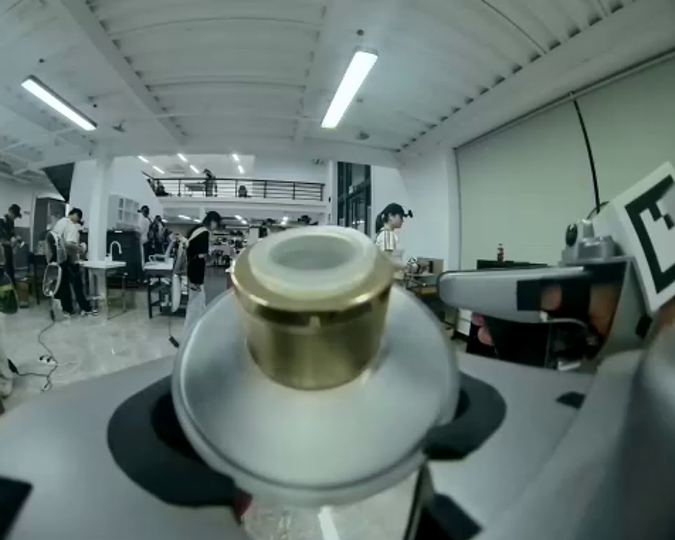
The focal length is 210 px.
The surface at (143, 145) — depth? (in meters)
Approx. 2.195 m.
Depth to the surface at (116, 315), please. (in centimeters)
Approx. 213.2 cm.
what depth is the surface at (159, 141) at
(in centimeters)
Approx. 228.6 cm.
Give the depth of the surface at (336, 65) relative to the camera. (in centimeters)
Approx. 148.0 cm.
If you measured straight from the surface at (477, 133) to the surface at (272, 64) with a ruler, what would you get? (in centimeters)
Approx. 248.2 cm.
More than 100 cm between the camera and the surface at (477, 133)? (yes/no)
Yes.
